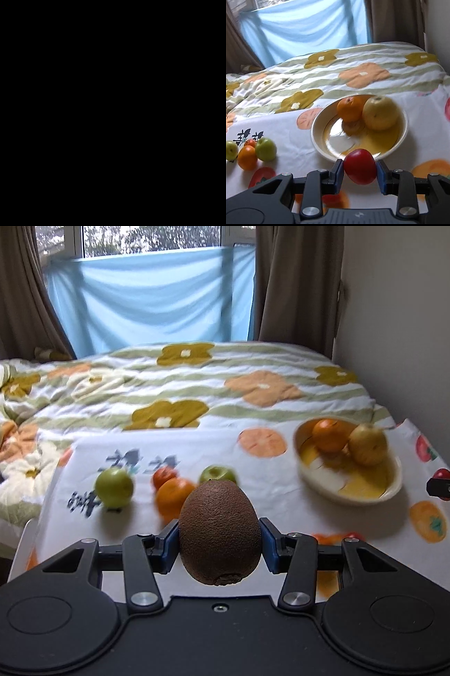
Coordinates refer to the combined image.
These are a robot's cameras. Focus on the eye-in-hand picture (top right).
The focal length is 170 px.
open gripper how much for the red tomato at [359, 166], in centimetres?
About 2.5cm
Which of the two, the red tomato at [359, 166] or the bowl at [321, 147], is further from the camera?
The bowl
